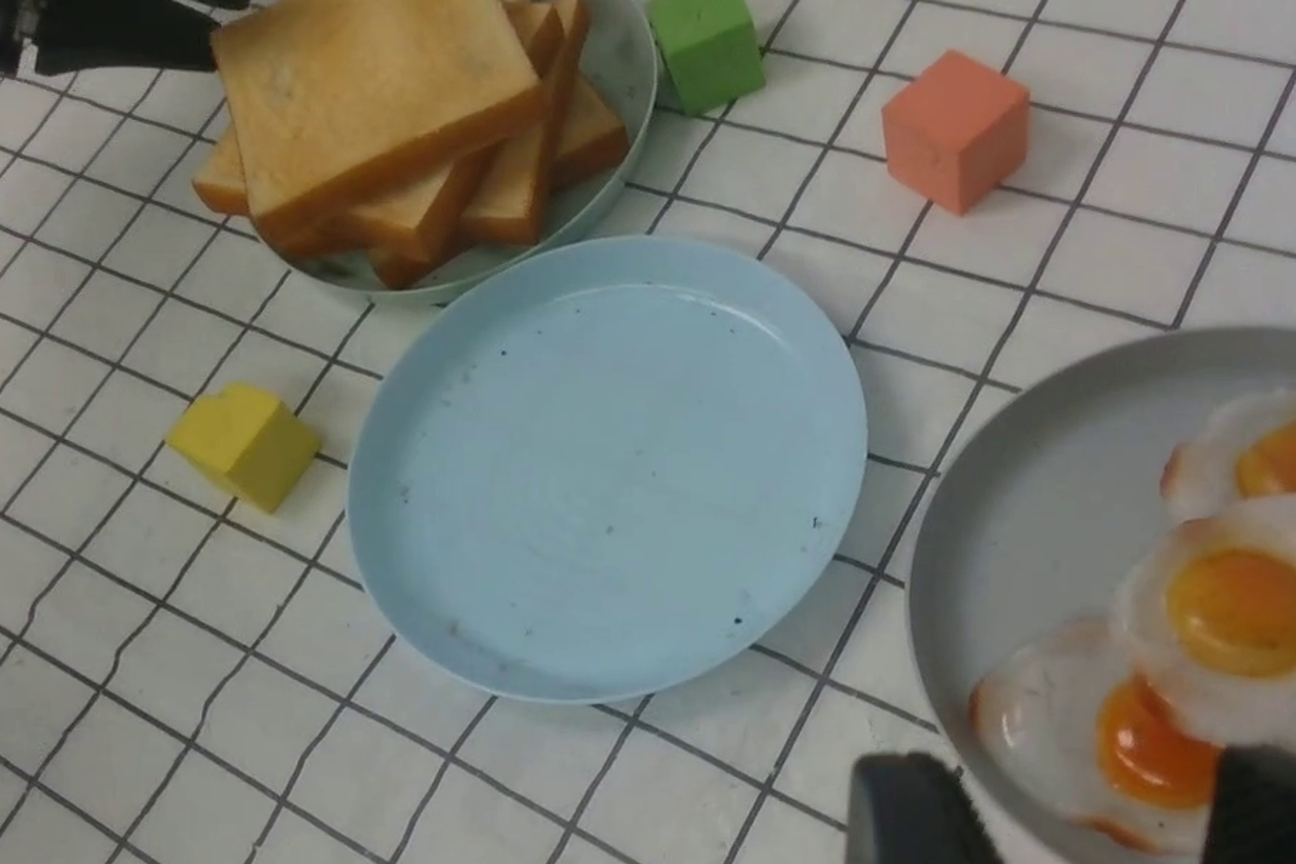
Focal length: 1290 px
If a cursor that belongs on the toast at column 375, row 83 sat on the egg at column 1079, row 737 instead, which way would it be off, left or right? right
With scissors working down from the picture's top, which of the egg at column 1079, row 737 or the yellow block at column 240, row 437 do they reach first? the yellow block
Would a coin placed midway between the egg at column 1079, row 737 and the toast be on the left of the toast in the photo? no
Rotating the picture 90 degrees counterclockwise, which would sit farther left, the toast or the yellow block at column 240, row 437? the toast
